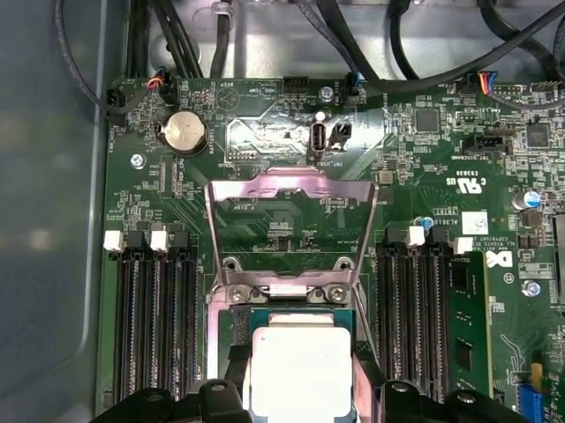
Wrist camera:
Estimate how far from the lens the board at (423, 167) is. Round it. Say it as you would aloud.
Eighteen centimetres.

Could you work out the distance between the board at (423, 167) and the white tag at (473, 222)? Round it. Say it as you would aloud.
Four centimetres.

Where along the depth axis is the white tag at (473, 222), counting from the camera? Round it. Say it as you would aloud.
Seventeen centimetres.

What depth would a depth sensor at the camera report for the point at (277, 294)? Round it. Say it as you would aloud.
Sixteen centimetres.

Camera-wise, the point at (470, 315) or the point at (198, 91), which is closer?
The point at (470, 315).

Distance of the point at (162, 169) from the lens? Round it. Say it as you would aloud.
Seventeen centimetres.

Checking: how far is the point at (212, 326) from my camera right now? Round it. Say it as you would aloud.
Seventeen centimetres.

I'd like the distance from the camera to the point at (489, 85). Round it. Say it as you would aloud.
Sixteen centimetres.

